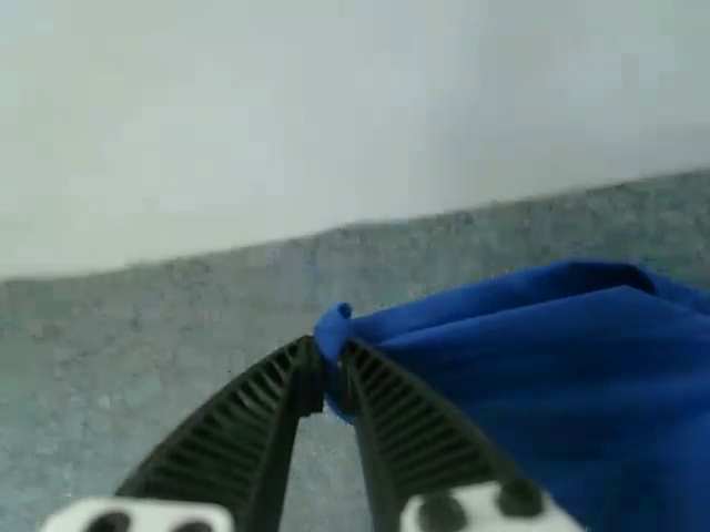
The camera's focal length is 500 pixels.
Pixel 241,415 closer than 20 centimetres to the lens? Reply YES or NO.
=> YES
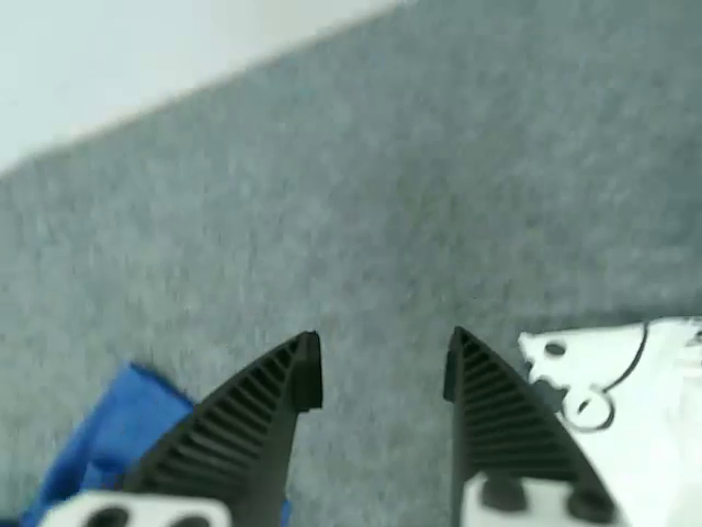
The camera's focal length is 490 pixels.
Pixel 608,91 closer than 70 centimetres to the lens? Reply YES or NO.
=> YES
